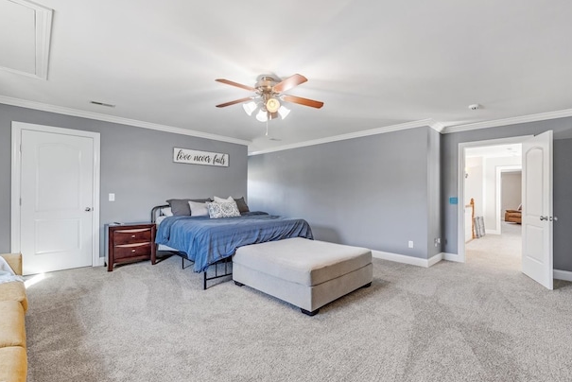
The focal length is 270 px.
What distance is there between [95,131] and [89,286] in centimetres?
237

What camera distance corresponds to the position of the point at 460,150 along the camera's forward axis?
4821mm

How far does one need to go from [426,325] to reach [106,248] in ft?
14.9

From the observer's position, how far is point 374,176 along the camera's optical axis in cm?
512

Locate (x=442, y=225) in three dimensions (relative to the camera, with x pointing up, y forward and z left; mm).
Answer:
(-625, 4978, -2828)

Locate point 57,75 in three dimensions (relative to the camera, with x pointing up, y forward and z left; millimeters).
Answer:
(1203, 2838, 2379)

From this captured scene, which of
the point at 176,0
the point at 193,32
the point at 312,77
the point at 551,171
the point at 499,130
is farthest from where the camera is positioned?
the point at 499,130

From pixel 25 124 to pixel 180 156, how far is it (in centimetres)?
218

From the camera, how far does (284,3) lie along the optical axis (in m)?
1.75

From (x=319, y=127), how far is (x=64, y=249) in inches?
176

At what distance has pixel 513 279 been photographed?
3.83 meters

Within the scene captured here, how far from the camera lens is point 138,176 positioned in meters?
4.74

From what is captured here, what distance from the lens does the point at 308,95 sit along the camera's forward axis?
3338 mm

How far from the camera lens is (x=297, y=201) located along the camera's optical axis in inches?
259

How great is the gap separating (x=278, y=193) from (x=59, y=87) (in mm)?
4773

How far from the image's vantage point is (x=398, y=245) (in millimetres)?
4777

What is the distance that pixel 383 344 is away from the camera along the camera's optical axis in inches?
84.5

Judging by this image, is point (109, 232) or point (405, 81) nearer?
point (405, 81)

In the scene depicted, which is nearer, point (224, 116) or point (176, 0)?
point (176, 0)

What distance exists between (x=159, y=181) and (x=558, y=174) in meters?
6.30

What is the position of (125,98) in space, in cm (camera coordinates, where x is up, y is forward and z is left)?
(119, 353, 207)

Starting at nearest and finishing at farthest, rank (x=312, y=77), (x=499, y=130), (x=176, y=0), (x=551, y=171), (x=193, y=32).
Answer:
(x=176, y=0)
(x=193, y=32)
(x=312, y=77)
(x=551, y=171)
(x=499, y=130)

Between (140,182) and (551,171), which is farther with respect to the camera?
(140,182)
